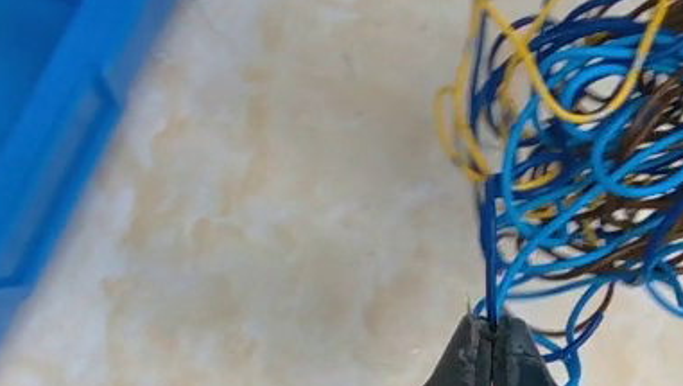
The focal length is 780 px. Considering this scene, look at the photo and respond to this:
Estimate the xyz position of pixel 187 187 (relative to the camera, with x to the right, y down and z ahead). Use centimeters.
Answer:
(-5.5, -0.1, 30.2)

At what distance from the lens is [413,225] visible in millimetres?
303

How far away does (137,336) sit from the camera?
11.52 inches

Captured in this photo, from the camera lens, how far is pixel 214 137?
306 mm

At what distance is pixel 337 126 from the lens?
30.8cm

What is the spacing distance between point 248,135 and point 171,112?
0.094ft

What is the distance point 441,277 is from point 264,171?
0.257 ft

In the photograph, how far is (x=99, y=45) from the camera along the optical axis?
0.829 ft

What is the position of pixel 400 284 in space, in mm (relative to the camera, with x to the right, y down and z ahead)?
(23, 35, 299)

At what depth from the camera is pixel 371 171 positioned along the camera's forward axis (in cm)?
30.6

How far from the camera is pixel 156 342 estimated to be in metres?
0.292

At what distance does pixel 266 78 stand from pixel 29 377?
135 mm

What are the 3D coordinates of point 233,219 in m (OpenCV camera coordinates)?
(-0.038, 0.010, 0.301)

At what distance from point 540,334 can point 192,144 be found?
0.492ft

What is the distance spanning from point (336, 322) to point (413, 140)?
0.251 ft

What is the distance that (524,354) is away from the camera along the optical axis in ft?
0.382

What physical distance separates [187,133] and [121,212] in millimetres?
37

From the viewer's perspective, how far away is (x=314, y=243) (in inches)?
11.83
